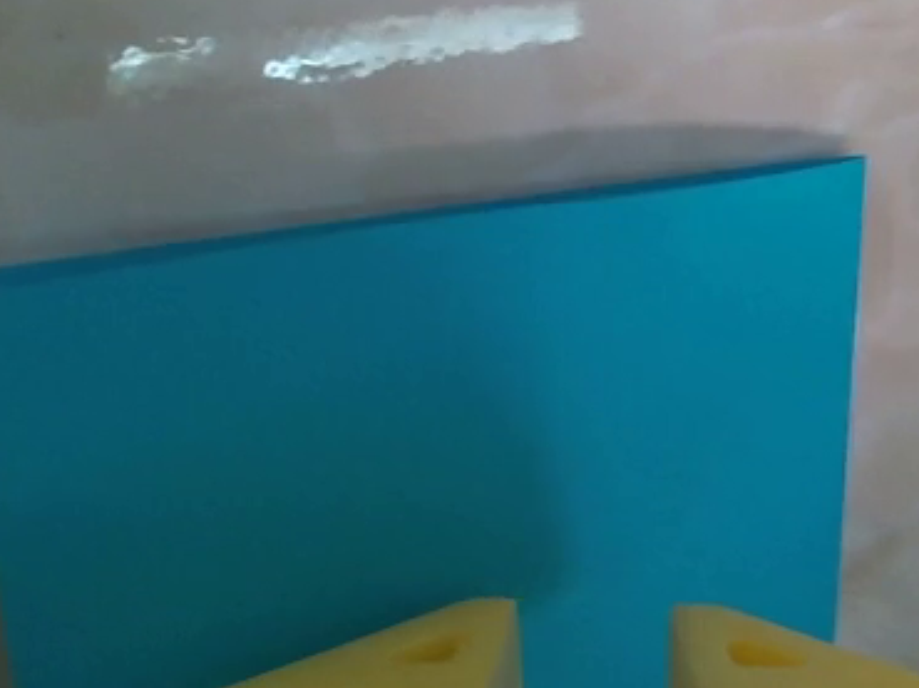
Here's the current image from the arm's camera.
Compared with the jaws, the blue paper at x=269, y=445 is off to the left.
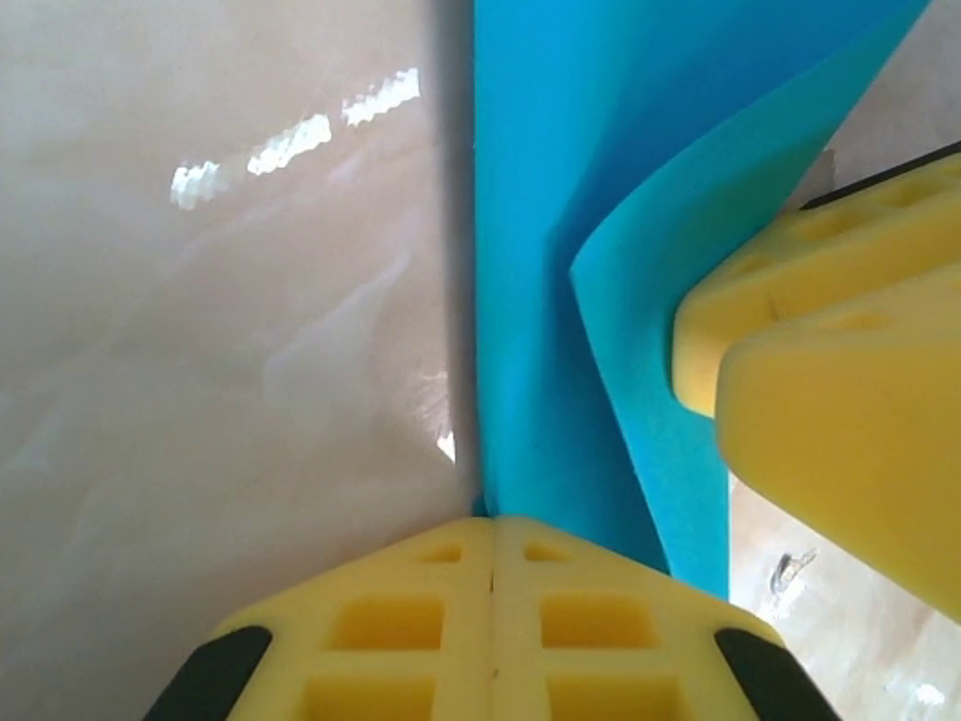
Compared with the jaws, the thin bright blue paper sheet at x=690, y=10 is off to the right.
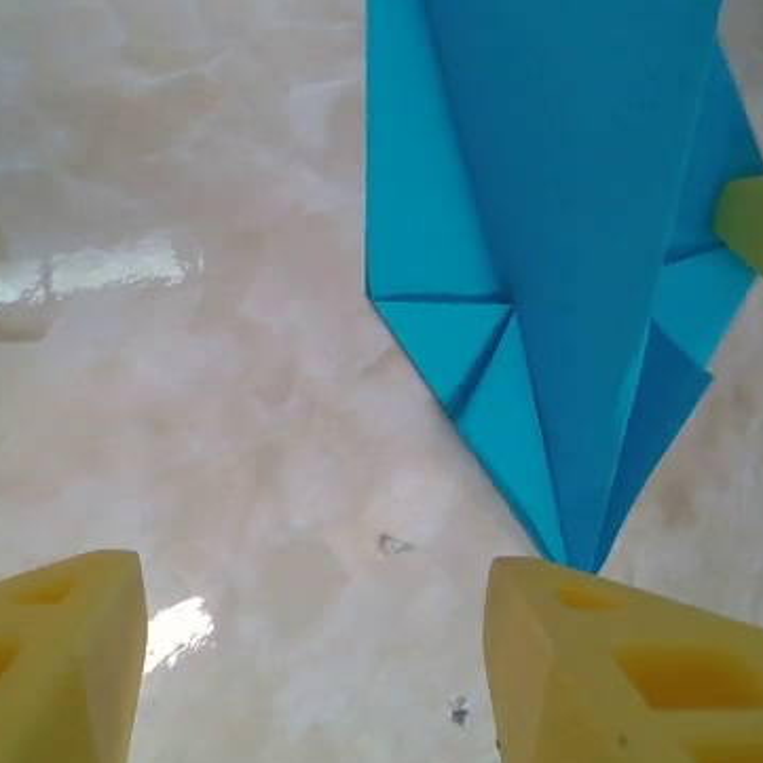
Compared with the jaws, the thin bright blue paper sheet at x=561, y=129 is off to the right.
